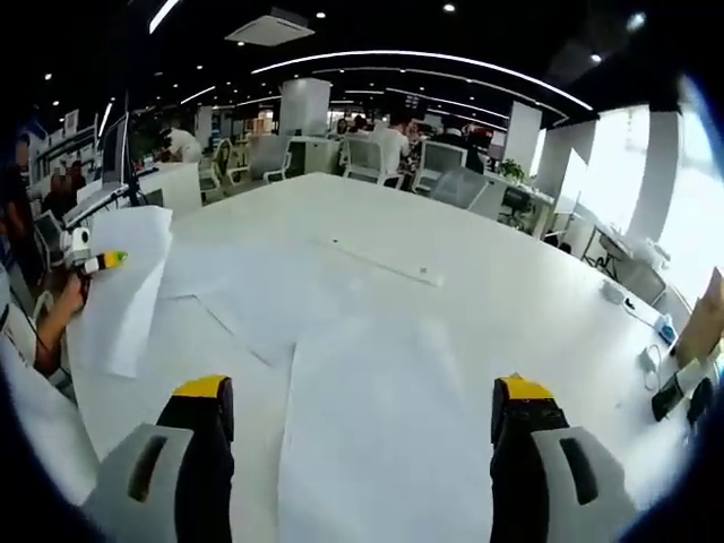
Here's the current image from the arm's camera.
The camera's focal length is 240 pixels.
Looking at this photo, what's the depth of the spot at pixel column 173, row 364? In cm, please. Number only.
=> 21.8
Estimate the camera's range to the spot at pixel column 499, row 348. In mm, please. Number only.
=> 309
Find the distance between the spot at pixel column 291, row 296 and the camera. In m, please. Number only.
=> 0.360
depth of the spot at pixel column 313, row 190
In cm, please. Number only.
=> 84.7
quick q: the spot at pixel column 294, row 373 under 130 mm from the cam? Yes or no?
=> no
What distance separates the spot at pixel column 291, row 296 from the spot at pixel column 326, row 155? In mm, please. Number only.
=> 3434
